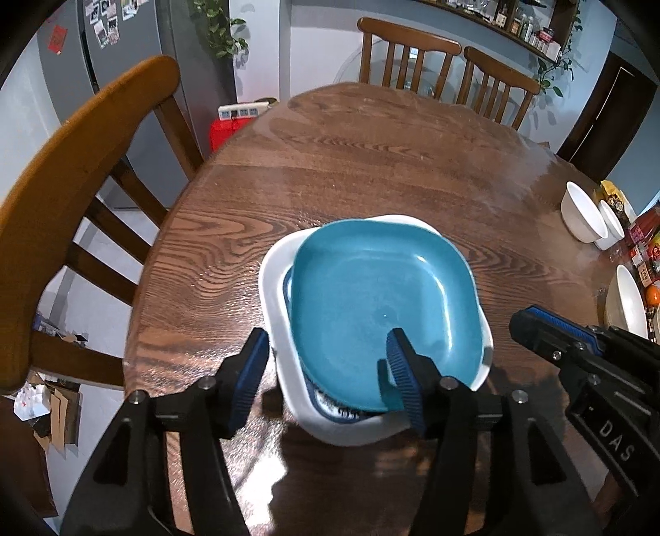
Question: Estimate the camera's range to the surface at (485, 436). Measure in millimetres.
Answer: Approx. 136 mm

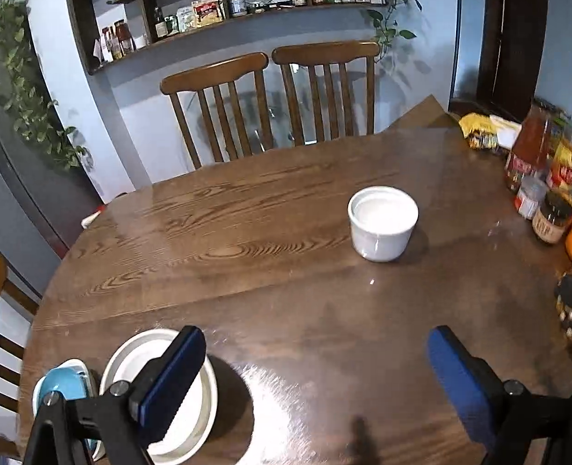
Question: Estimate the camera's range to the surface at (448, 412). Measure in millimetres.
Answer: Approx. 196 mm

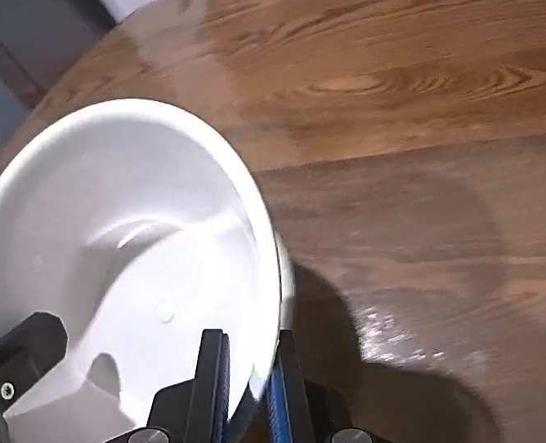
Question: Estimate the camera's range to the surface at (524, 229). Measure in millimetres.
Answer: Approx. 239 mm

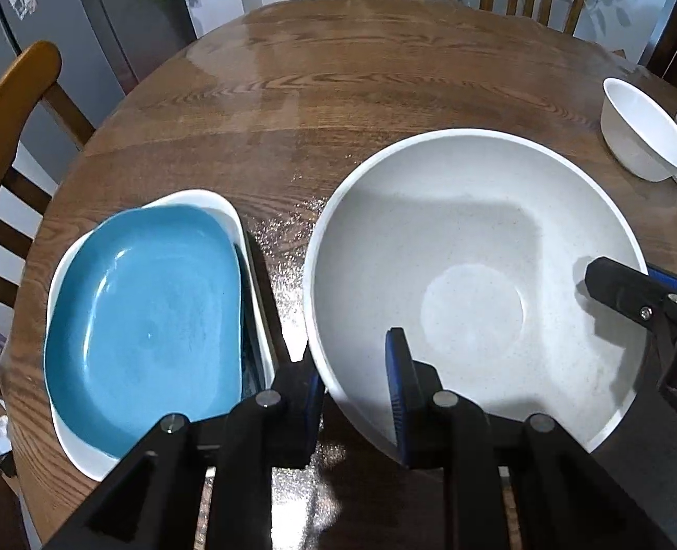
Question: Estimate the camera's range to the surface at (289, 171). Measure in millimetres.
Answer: Approx. 195 mm

